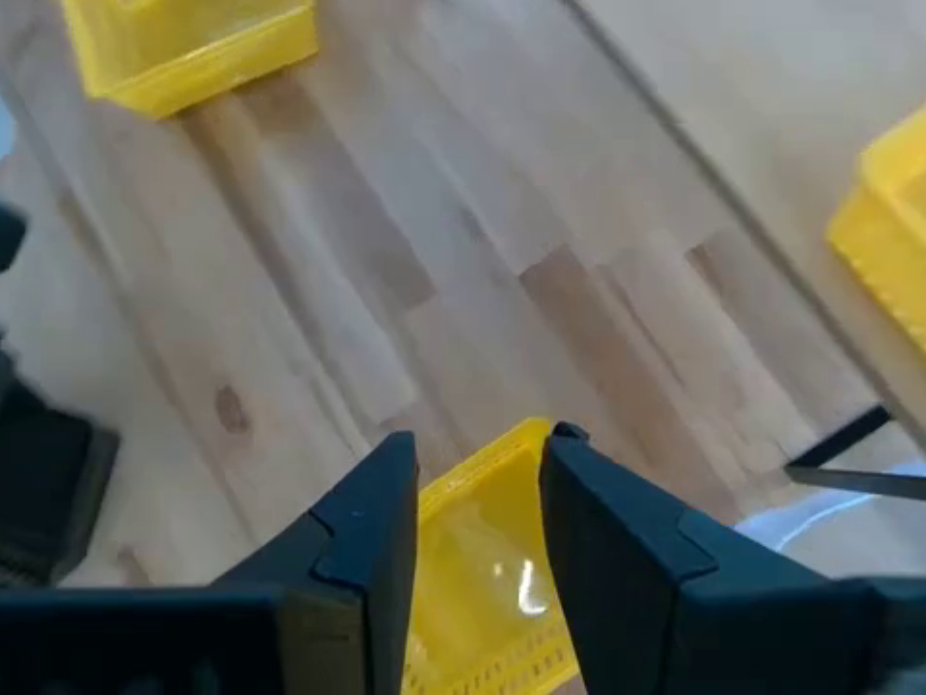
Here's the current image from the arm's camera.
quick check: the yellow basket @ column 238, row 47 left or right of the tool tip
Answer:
Left
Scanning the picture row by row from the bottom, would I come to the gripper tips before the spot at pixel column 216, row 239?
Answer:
Yes
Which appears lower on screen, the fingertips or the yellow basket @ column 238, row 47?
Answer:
The fingertips
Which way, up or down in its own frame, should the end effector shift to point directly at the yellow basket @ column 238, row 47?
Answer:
Up
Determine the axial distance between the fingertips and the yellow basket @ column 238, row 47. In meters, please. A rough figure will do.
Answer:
Approx. 0.34 m
